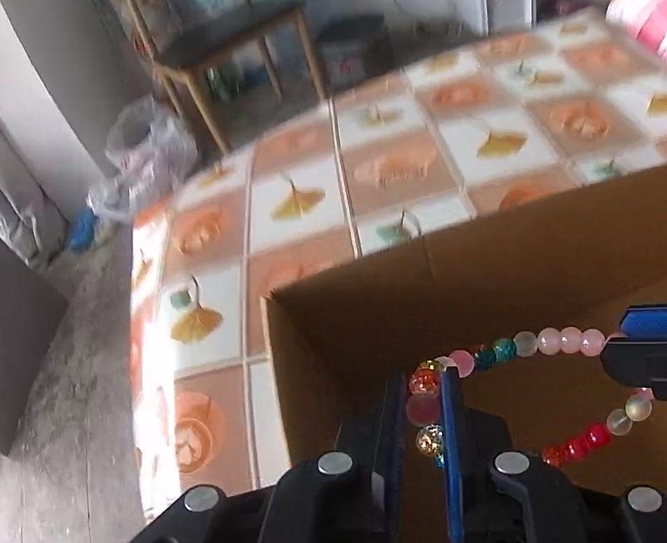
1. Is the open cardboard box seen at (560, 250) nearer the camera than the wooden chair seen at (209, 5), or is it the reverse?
open cardboard box
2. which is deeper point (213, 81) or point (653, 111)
point (213, 81)
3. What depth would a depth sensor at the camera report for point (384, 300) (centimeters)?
20
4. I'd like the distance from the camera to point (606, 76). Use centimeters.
37
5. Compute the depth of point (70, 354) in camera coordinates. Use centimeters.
104
